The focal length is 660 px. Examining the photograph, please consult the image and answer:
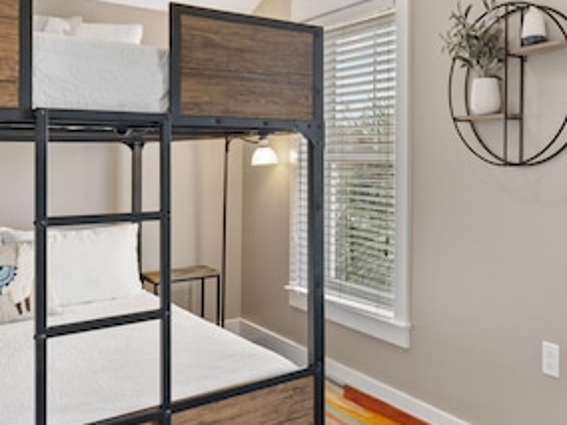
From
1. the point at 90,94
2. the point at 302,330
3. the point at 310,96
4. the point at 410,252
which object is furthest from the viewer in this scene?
the point at 302,330

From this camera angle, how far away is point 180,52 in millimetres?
1958

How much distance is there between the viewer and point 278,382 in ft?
7.29

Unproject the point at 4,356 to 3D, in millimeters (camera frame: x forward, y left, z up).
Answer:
(2576, 942, -495)

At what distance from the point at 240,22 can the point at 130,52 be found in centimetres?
35

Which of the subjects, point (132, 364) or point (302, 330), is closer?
point (132, 364)

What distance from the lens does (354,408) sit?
3166mm

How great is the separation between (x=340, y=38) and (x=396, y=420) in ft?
6.20

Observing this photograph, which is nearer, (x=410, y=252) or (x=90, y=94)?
(x=90, y=94)

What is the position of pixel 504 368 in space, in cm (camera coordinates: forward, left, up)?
(243, -84, -59)

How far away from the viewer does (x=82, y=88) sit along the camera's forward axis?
1.87 meters

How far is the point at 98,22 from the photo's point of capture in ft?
12.7

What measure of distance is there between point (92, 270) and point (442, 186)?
1657 millimetres

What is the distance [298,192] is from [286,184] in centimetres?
15

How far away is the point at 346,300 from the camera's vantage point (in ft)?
11.1

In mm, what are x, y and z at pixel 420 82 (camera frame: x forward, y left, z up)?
(2767, -591, 562)

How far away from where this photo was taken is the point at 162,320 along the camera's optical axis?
200 centimetres

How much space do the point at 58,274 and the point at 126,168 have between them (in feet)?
3.16

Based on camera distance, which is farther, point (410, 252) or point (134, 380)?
point (410, 252)

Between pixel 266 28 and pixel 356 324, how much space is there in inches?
65.6

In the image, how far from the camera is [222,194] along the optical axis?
4.38 m

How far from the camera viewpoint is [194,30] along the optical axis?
1979 mm

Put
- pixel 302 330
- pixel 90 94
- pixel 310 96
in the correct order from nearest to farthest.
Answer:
pixel 90 94
pixel 310 96
pixel 302 330
